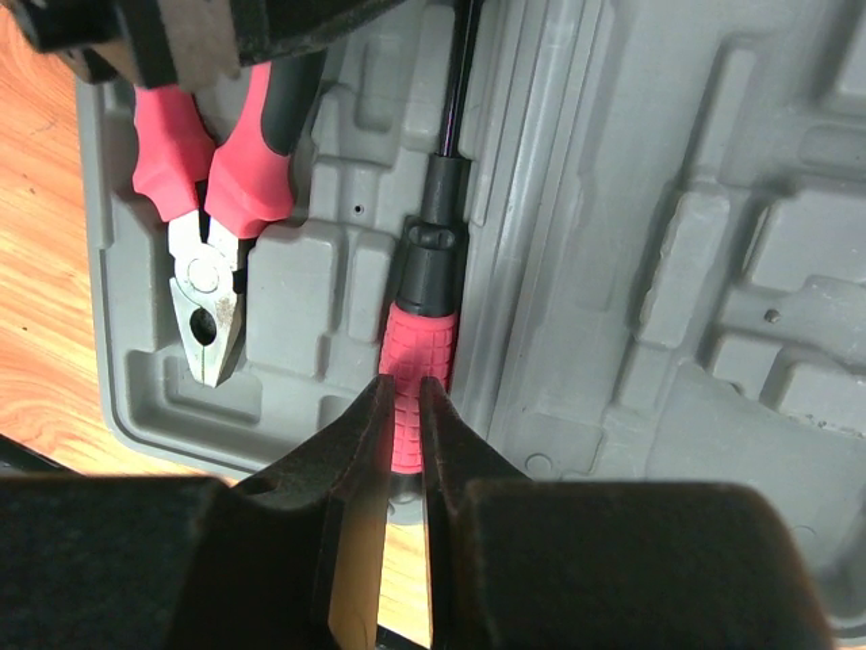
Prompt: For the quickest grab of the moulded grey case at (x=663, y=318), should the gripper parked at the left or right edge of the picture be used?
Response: Right.

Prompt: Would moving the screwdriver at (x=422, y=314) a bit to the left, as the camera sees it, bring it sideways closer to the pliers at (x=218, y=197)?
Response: Yes.

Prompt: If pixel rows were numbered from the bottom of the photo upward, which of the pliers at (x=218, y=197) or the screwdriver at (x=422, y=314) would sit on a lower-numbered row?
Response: The screwdriver.

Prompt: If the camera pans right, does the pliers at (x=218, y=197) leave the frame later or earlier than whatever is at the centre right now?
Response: Earlier.

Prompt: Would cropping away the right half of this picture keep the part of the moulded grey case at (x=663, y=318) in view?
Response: No.

